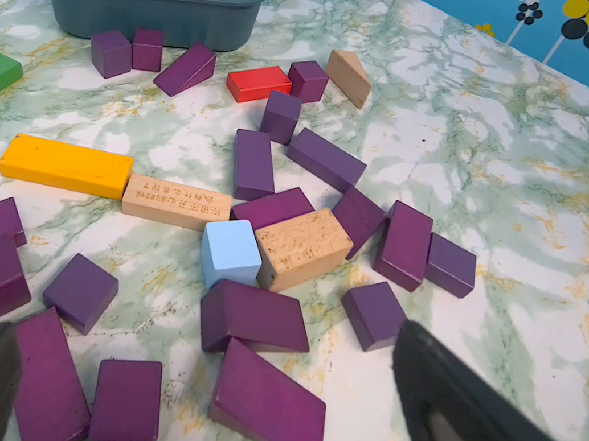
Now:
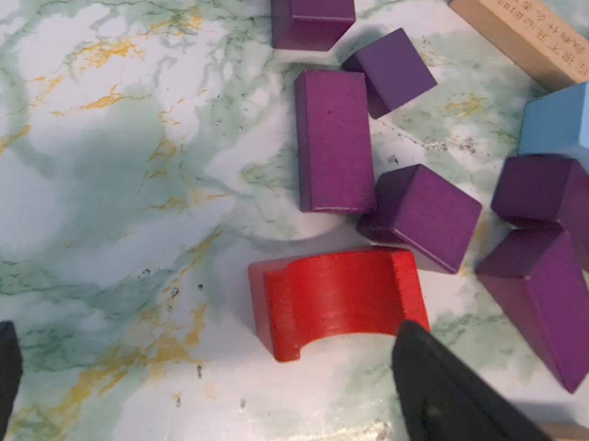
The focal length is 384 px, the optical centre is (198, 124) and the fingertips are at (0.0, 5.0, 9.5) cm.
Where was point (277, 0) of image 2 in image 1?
out of view
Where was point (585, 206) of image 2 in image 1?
[250, 307]
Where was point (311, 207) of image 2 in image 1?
out of view
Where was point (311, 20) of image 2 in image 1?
out of view
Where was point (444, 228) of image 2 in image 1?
[135, 405]
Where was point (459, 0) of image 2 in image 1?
[125, 207]
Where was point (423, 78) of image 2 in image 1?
[105, 281]
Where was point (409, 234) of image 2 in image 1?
[106, 431]
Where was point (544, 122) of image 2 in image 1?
[205, 261]
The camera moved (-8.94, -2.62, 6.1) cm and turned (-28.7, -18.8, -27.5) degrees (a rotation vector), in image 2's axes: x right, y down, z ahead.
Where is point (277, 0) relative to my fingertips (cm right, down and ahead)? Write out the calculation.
In image 1: out of view, so can't triangulate
Estimated depth: about 18.4 cm
Right of the camera: about 3.7 cm
Down from the camera: about -5.5 cm
Offset = (right, down, depth) - fingertips = (3.7, -5.5, 18.4) - (0.0, 5.0, 9.5) = (3.7, -10.5, 8.9) cm
Is that point where the fingertips would close? no
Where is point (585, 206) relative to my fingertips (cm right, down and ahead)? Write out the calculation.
In image 1: (250, 307)
Lens distortion: small
Without the rotation = (250, 307) rotated by (28.7, 18.8, 27.5) degrees = (327, 145)
Shift in x = 327 - 585 = -258 px
Pixels from centre = 327 - 198 = 129 px
Depth = (focal length * move right - pixels from centre * move ahead) / shift = (384 * (-8.94) - 129 * 6.1) / (-258) = (-3432.96 - 786.9) / (-258) = -4219.86 / (-258) = 16.4 cm
Right of the camera = (x - centre x) * depth / focal length = (585 - 198) * 16.4 / 384 = 16.5 cm
Down from the camera = (y - centre y) * depth / focal length = (206 - 124) * 16.4 / 384 = 3.5 cm
Offset = (right, down, depth) - fingertips = (16.5, 3.5, 16.4) - (0.0, 5.0, 9.5) = (16.5, -1.5, 6.9) cm
Is that point where the fingertips would close? no
